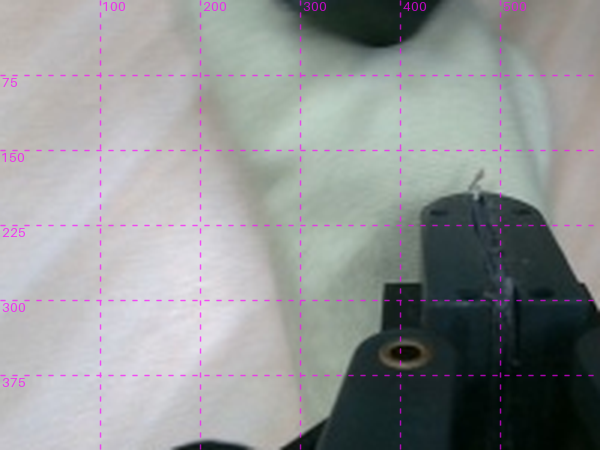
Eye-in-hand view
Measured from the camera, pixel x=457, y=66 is 116 mm away.
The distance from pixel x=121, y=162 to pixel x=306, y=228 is 54 mm.
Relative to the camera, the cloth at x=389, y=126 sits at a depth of 109 mm.
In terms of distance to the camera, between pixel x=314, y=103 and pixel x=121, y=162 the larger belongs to pixel x=121, y=162.
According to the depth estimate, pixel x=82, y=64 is 152 mm from the camera.
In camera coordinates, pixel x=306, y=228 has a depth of 105 mm.
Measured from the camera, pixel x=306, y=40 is 119 mm away.
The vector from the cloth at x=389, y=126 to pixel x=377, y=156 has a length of 7 mm.
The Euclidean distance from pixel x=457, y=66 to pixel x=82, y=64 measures 84 mm.
